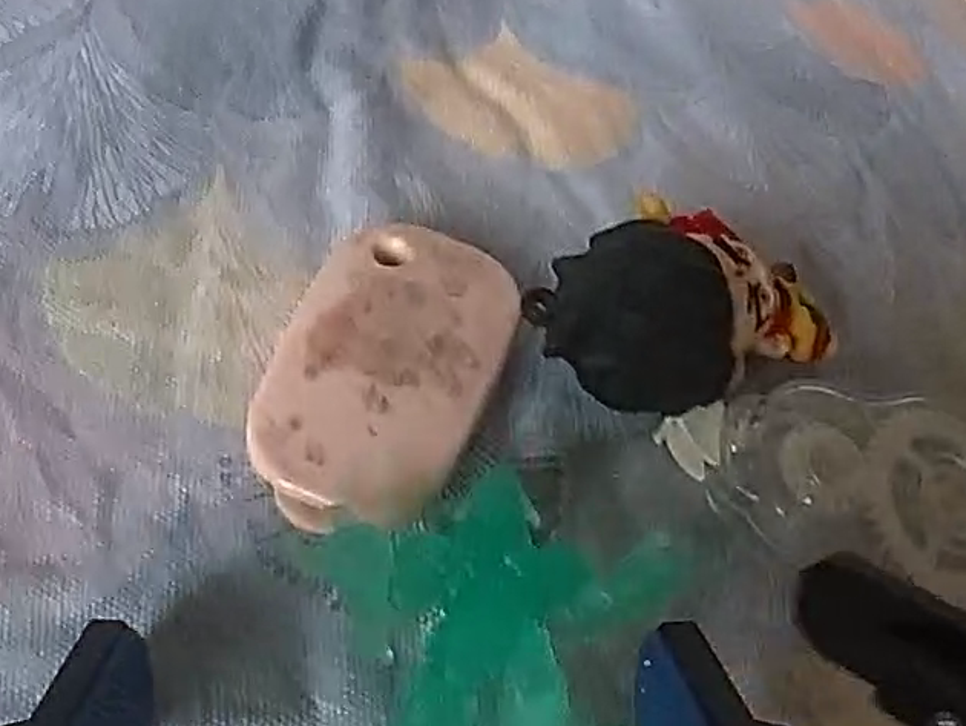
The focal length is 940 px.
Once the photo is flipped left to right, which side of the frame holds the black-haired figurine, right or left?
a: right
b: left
b
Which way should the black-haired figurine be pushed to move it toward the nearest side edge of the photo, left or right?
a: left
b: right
b
